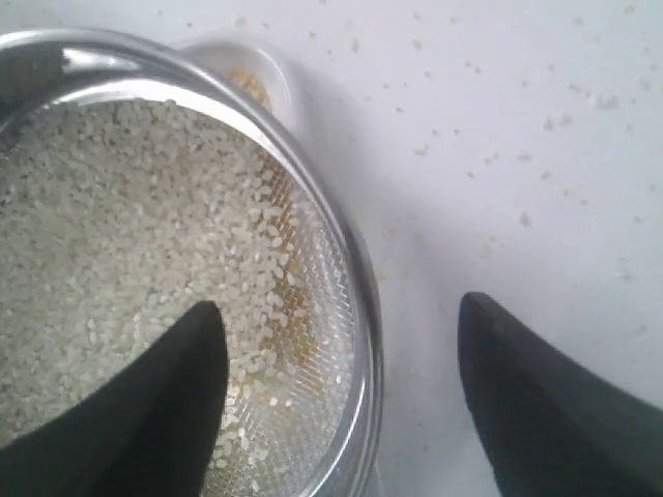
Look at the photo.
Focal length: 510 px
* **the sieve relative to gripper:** 2 millimeters right, then 5 millimeters up, then 53 millimeters forward.
